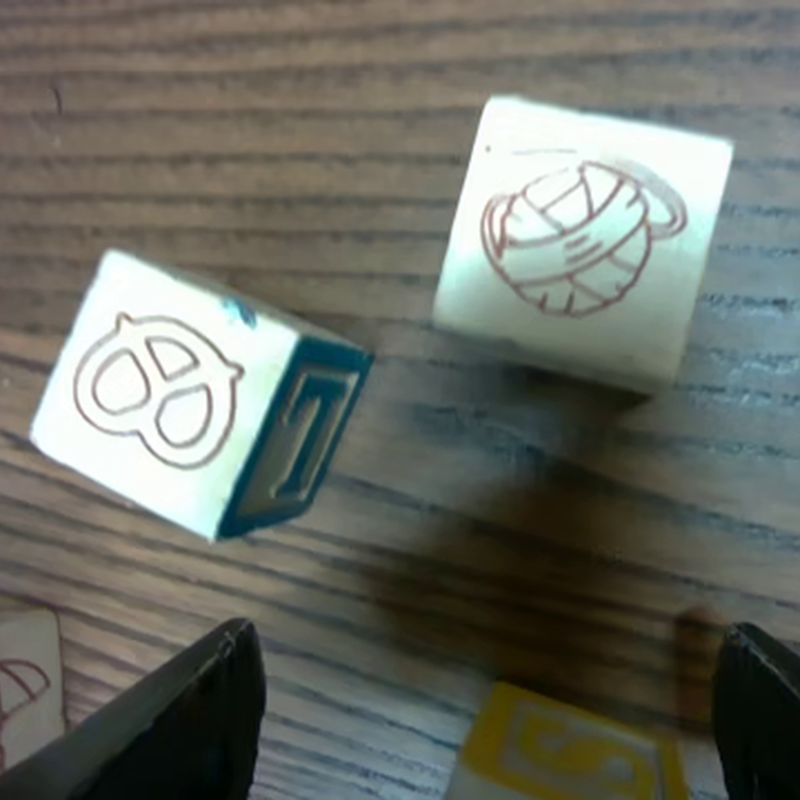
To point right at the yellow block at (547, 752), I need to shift 9 mm to the right and 12 mm down.
